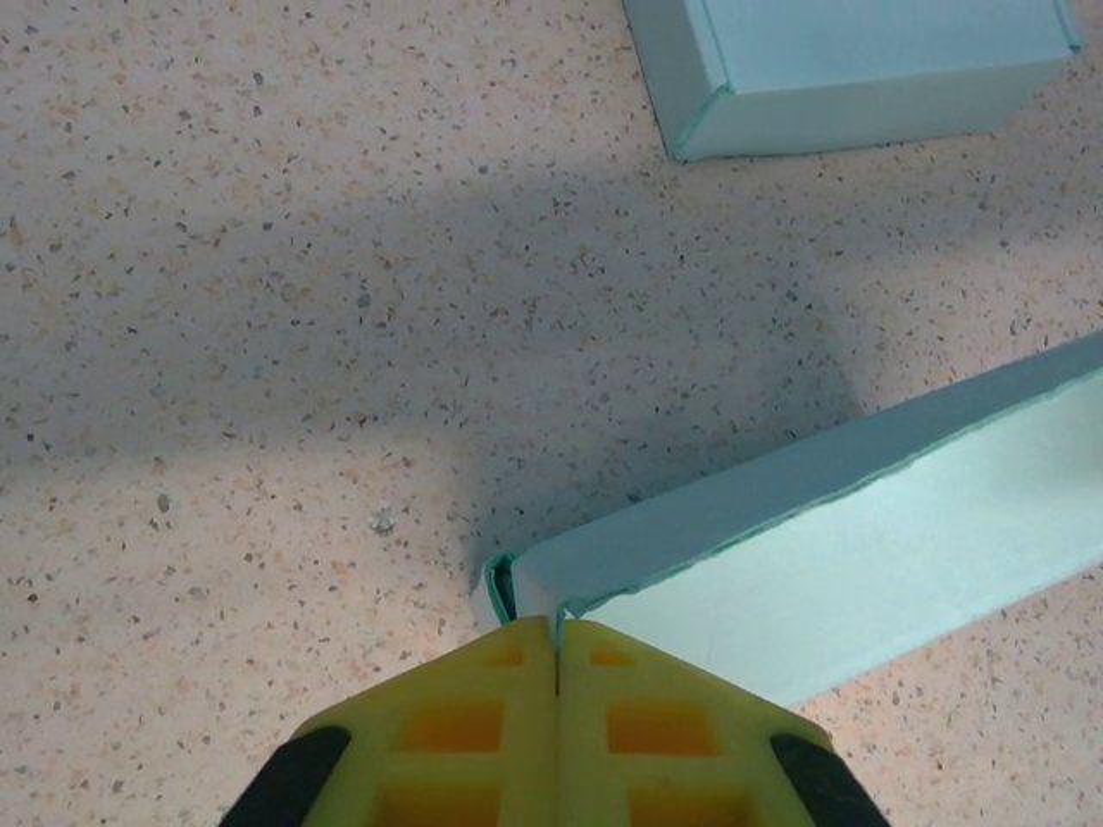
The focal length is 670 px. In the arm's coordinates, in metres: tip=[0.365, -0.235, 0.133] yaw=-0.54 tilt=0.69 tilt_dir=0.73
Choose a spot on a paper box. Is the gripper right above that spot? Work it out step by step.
Paper box: at (828, 536)
Spot straight below the gripper: (468, 590)
Offset right in the image ≈ 0.048 m
Offset up in the image ≈ 0.017 m
Image right, in the arm's axes = (cos(yaw), sin(yaw)) = (cos(-0.54), sin(-0.54)) = (0.858, -0.514)
Image up, in the arm's axes = (-sin(yaw), cos(yaw)) = (0.514, 0.858)
Move = offset right × image right + offset up × image up = 0.048 × (0.858, -0.514) + 0.017 × (0.514, 0.858) = (0.050, -0.010) m
Target = tip + move = (0.365, -0.235) + (0.050, -0.010) = (0.415, -0.245) m
Distance to move = √(0.050² + (-0.010)²) = 0.051 m
Lined up (within 0.02 m)? 0.051 ≥ 0.02, so no
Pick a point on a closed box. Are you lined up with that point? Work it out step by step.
Closed box: at (862, 71)
Spot straight below the gripper: (468, 590)
Offset right in the image ≈ 0.121 m
Offset up in the image ≈ 0.169 m
Image right, in the arm's axes = (cos(yaw), sin(yaw)) = (cos(-0.54), sin(-0.54)) = (0.858, -0.514)
Image up, in the arm's axes = (-sin(yaw), cos(yaw)) = (0.514, 0.858)
Move = offset right × image right + offset up × image up = 0.121 × (0.858, -0.514) + 0.169 × (0.514, 0.858) = (0.191, 0.083) m
Target = tip + move = (0.365, -0.235) + (0.191, 0.083) = (0.556, -0.152) m
Distance to move = √(0.191² + 0.083²) = 0.208 m
Lined up (within 0.02 m)? 0.208 ≥ 0.02, so no
